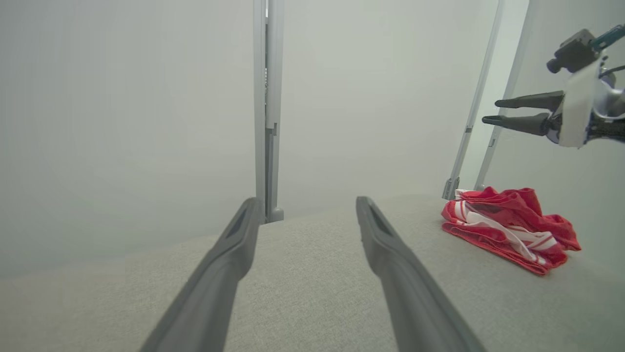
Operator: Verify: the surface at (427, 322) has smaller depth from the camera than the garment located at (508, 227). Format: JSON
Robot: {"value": true}
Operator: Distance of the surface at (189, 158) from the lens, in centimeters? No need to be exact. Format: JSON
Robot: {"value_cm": 56}
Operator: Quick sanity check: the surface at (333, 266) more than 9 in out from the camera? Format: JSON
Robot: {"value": true}
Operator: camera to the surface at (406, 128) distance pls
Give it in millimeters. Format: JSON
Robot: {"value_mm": 906}
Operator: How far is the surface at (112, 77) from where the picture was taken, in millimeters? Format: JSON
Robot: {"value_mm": 440}
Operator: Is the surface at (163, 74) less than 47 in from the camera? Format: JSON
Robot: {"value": true}
